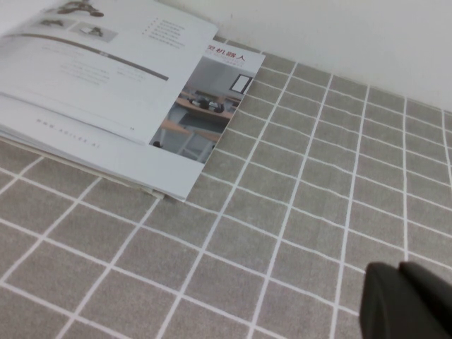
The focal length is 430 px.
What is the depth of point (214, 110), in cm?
41.8
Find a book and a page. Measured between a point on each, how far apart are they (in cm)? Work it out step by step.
Book: at (123, 90), depth ≈ 39.7 cm
Page: at (107, 63), depth ≈ 42.0 cm
Offset in the image plane ≈ 3.6 cm
Depth offset = 42.0 - 39.7 = 2.3 cm
Total distance = √(offset in the image plane² + depth offset²) = √(3.6² + 2.3²) = 4.3 cm
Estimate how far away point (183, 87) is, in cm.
43.3
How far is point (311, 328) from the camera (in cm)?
27.4
